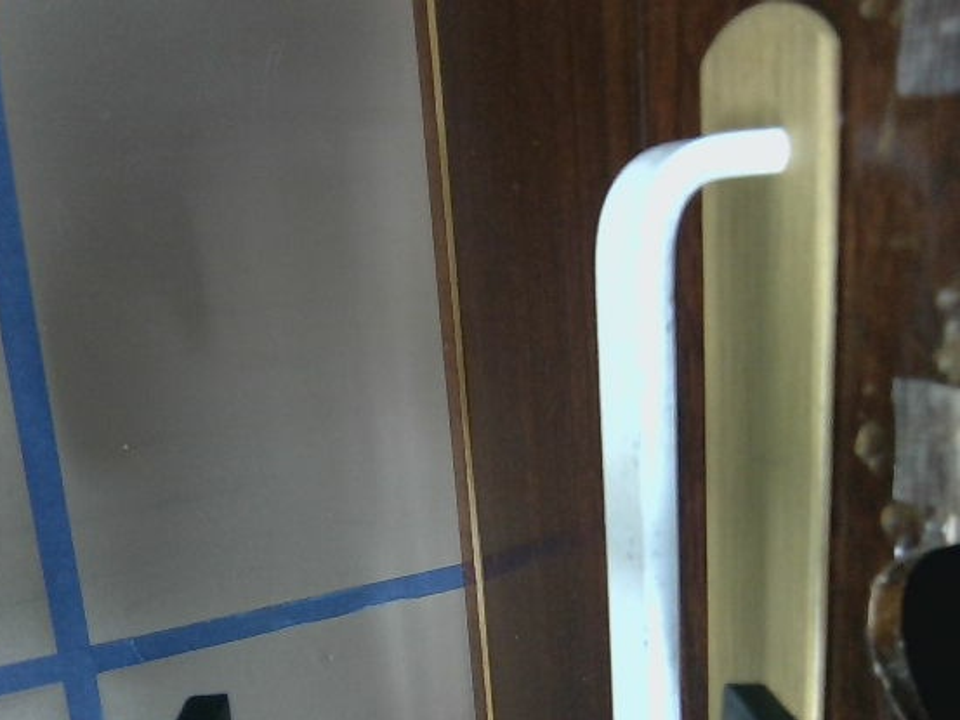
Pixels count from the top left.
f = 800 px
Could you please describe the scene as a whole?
A pale bar handle with a curved top stands out against a dark brown, wood-look surface, with a long gold-coloured plate behind it. To the left is a plain grey area crossed by blue strips that resemble tape. Along the right edge there are greyish patches, some glossy blobs and a dark rounded shape.

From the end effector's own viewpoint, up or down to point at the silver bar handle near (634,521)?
Needs to go up.

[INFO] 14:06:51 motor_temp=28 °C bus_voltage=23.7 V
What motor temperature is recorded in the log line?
28 °C

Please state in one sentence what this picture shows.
The picture shows a close view of a pale, bar-shaped handle in front of a dark brown wood-look surface with a gold-coloured plate, beside a grey panel marked with blue strips.

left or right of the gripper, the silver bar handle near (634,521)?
For the silver bar handle near (634,521), it's right.

